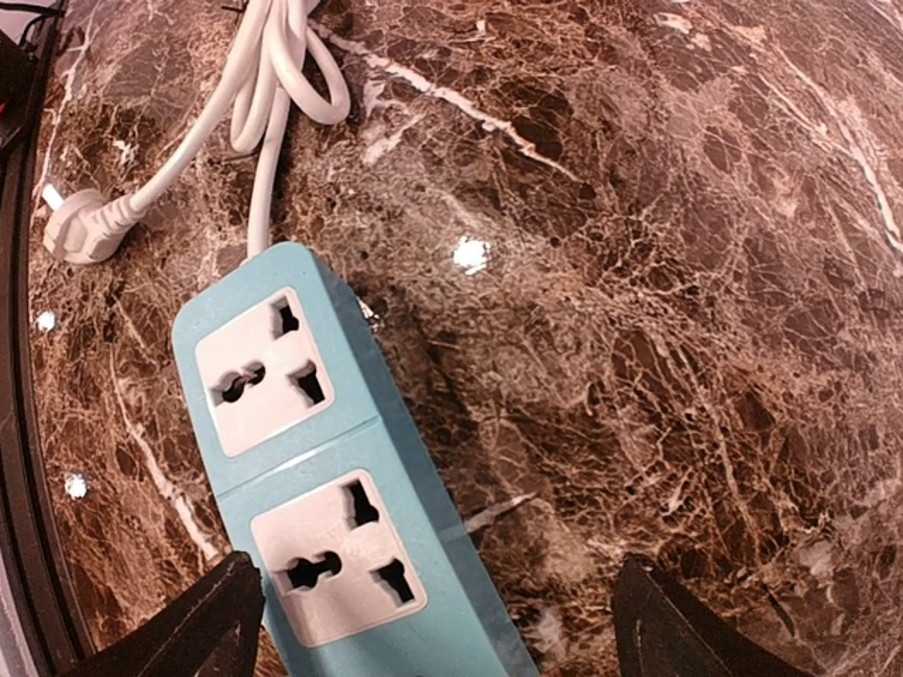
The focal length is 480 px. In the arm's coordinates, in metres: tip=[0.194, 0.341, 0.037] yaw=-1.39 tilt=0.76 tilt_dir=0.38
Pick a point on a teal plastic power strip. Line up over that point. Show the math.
Teal plastic power strip: at (377, 584)
Where the gripper would land: (440, 585)
Gap right in the picture ≈ -0.013 m
Gap up in the picture ≈ 0.000 m
Picture right, in the arm's axes = (cos(yaw), sin(yaw)) = (cos(-1.39), sin(-1.39)) = (0.180, -0.984)
Picture up, in the arm's axes = (-sin(yaw), cos(yaw)) = (0.984, 0.180)
Move = gap right * picture right + gap up * picture up = -0.013 * (0.180, -0.984) + 0.000 * (0.984, 0.180) = (-0.002, 0.013) m
New position = tip + move = (0.194, 0.341) + (-0.002, 0.013) = (0.192, 0.354) m
Length of the move = sqrt((-0.002)^2 + 0.013^2) = 0.013 m
Already lined up (within 0.02 m)? 0.013 < 0.02, so yes
